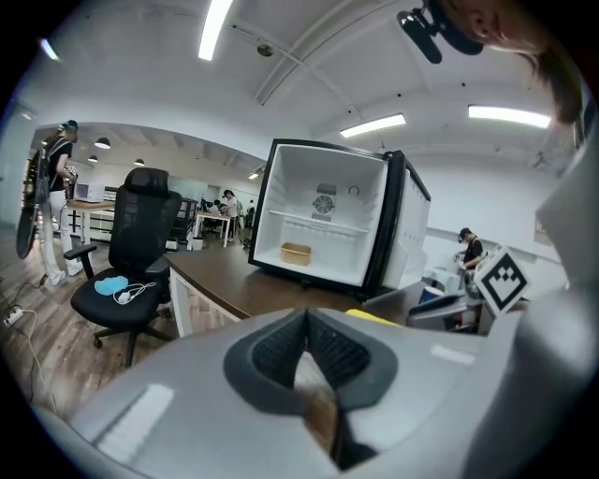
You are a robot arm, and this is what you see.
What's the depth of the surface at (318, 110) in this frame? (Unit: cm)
around 244.3 centimeters

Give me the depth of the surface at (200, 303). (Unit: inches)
around 45.8 inches

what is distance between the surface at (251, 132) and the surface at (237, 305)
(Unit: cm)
around 343.9 centimeters

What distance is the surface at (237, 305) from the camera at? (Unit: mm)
around 289 millimeters

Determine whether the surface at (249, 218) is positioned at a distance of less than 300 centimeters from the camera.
no

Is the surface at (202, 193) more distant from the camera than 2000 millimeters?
yes

